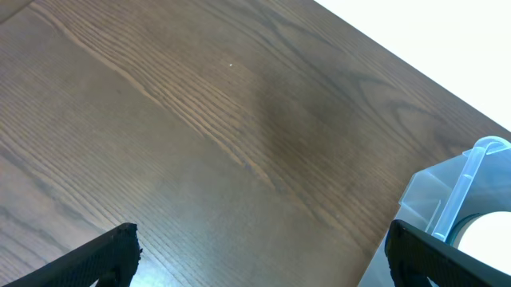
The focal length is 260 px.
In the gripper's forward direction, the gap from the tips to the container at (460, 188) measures 16.7cm.
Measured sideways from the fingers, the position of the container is 22.9cm right.
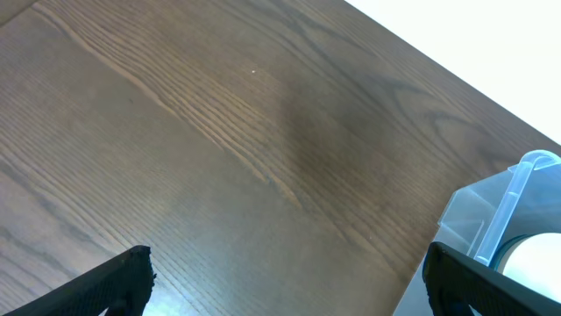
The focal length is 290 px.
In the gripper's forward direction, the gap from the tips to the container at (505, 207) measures 16.8cm.
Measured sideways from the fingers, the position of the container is 23.0cm right.
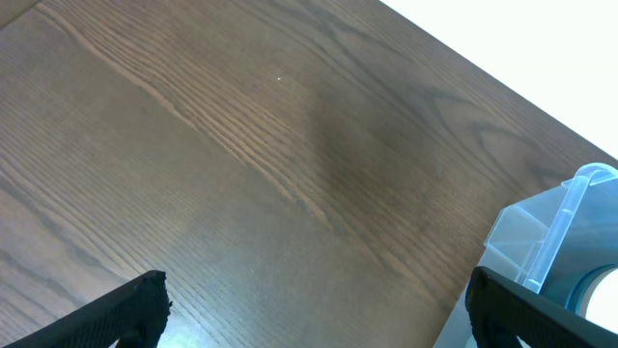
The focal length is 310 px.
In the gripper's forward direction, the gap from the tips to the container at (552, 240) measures 15.9cm.
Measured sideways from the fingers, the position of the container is 22.2cm right.
